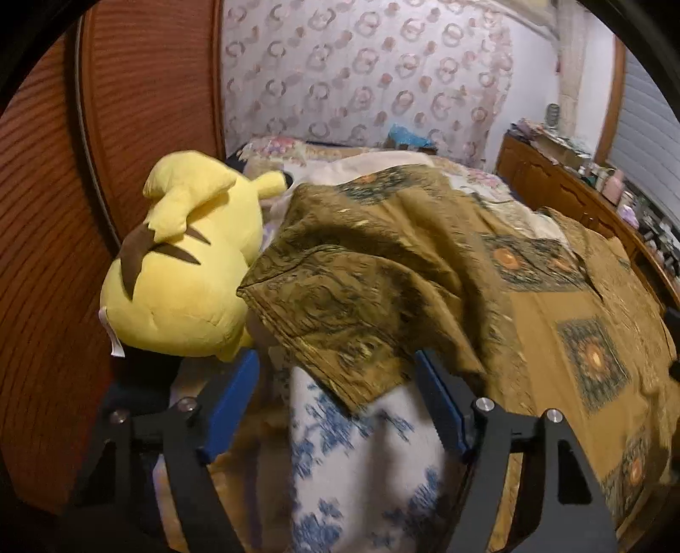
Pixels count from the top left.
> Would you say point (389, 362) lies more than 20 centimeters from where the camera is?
No.
